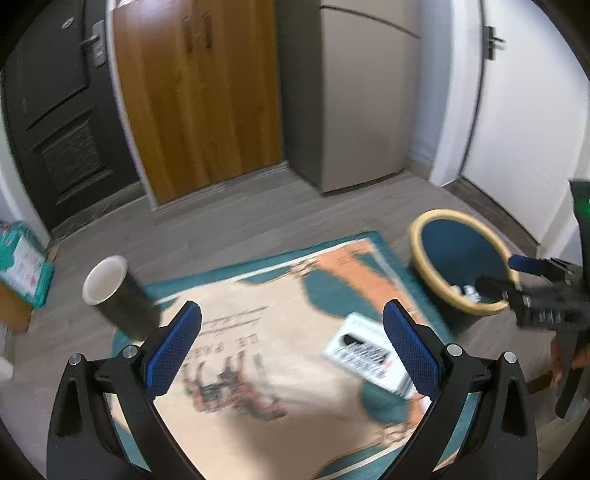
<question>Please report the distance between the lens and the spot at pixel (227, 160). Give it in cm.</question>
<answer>85.5 centimetres.</answer>
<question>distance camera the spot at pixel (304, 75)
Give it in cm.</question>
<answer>65.1 centimetres.</answer>
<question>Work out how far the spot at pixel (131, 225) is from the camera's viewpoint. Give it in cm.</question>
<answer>86.6 centimetres.</answer>
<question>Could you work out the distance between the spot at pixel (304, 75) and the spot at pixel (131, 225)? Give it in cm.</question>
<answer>96.9 centimetres.</answer>
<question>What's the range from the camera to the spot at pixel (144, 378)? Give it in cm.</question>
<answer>5.4 centimetres.</answer>
